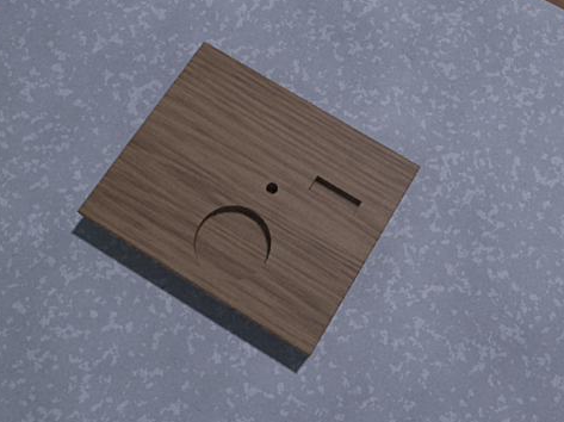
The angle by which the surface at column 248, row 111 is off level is 0 degrees.
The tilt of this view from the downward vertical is 14 degrees.
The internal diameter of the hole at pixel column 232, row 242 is 3 cm.
